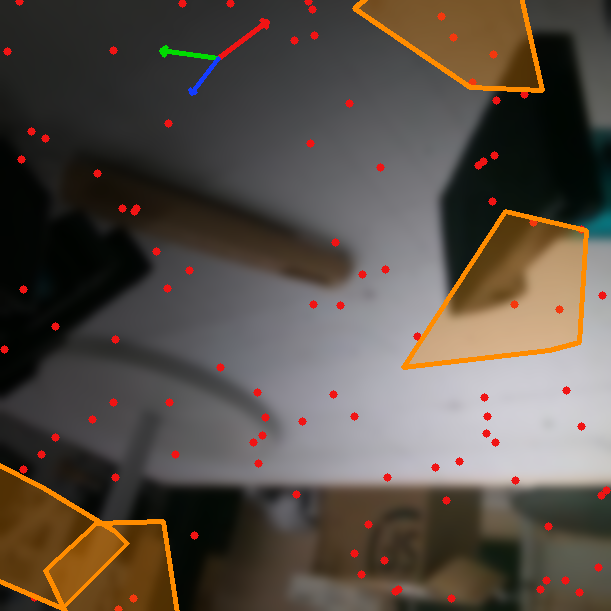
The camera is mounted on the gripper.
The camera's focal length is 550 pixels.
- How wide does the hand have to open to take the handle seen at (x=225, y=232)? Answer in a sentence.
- I'd estimate 21 millimetres.
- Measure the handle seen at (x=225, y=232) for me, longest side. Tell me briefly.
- 121 millimetres or so.
